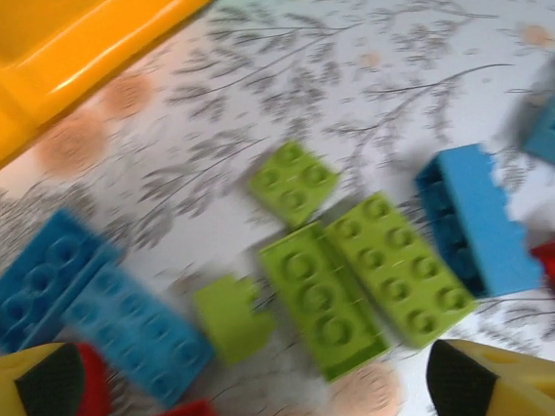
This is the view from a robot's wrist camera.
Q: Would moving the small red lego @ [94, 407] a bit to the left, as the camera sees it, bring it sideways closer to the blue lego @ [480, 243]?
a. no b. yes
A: a
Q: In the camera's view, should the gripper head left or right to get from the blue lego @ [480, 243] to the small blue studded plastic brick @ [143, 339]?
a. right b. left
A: b
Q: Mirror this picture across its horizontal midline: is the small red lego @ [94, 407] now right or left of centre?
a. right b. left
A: b
